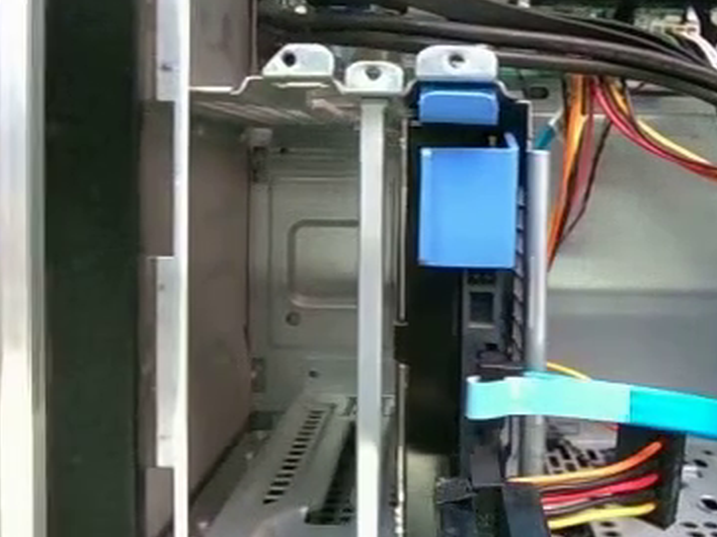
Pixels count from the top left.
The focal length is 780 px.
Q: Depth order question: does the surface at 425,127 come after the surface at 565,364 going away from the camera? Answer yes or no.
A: no
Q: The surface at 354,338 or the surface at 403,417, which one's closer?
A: Closer: the surface at 403,417
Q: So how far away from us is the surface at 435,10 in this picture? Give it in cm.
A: Maybe 23 centimetres.
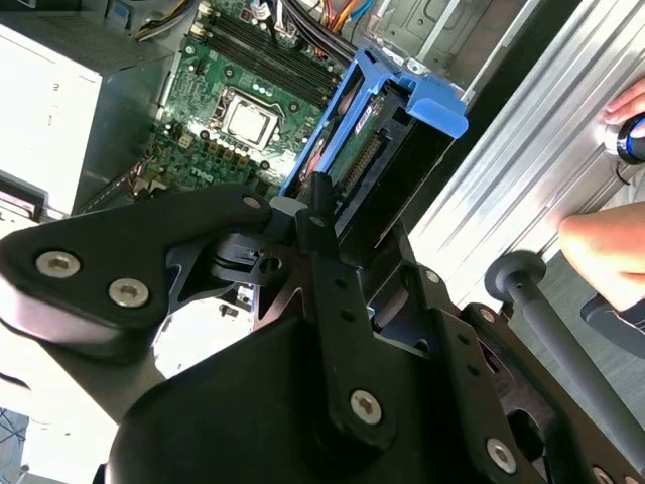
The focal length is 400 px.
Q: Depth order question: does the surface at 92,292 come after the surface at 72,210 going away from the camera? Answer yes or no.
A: no
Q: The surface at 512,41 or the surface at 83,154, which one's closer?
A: Closer: the surface at 512,41
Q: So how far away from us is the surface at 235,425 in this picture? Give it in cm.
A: Maybe 6 centimetres.
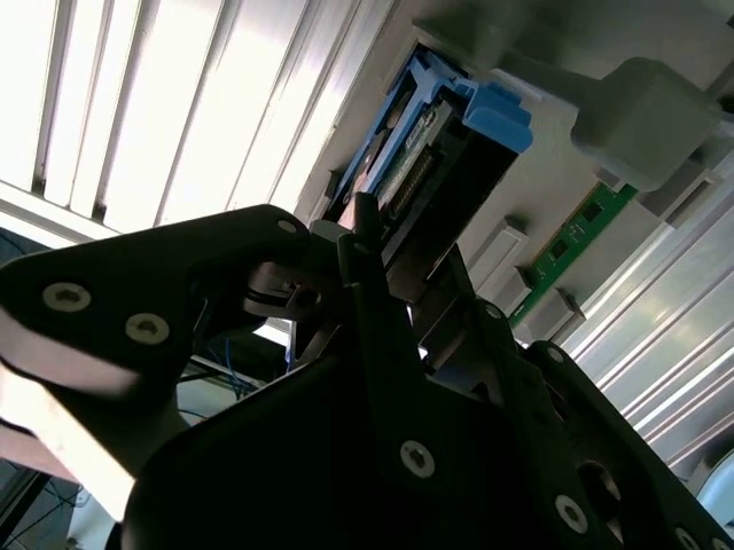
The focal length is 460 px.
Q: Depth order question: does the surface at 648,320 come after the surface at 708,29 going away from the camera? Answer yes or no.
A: yes
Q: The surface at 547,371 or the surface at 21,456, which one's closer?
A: Closer: the surface at 21,456
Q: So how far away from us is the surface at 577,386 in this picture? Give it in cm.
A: Maybe 11 centimetres.
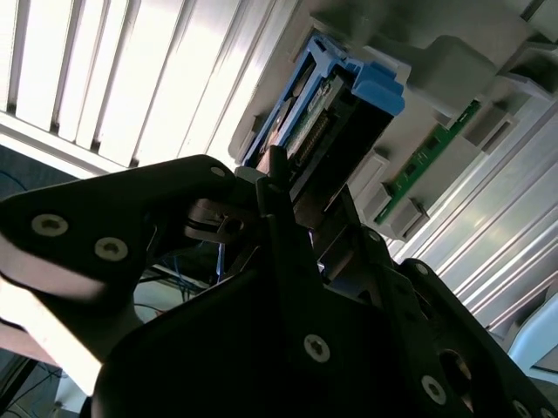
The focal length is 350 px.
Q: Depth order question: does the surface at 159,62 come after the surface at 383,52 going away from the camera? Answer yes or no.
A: yes
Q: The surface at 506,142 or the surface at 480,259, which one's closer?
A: Closer: the surface at 506,142
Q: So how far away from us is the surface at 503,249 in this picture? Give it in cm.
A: Maybe 38 centimetres.
